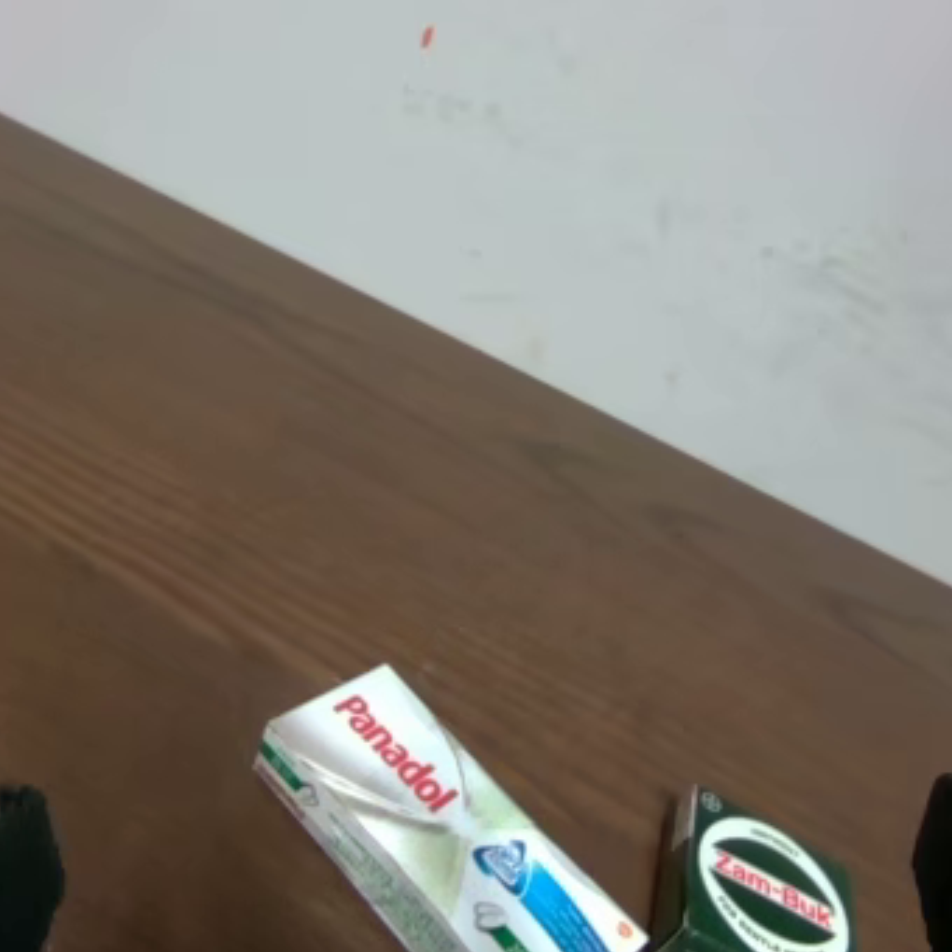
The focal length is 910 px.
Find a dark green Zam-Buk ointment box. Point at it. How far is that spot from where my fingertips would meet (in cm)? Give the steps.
Where the fingertips would meet: pixel (456, 827), depth ≈ 9.5 cm
Dark green Zam-Buk ointment box: pixel (754, 939), depth ≈ 28.1 cm
Forward = object depth - fingertip depth = 28.1 - 9.5 = 18.6 cm
Right of the fingertips ≈ 9.1 cm
Down from the fingertips ≈ 10.1 cm
Total distance = sqrt(forward^2 + right^2 + down^2) = sqrt(18.6^2 + 9.1^2 + 10.1^2) = 23.0 cm
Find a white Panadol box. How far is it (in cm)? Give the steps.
Position in the image: (519, 936)
Edge pixels: (379, 912), (502, 794)
Size in the image = sqrt((502 - 379)^2 + (912 - 794)^2) = 170 px
Actual size ≈ 4.9 cm
Distance = focal length * actual size / size in the image = 910 * 4.9 / 170 = 26.2 cm
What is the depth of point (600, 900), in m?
0.264
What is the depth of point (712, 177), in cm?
54.2
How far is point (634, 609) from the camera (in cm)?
44.9
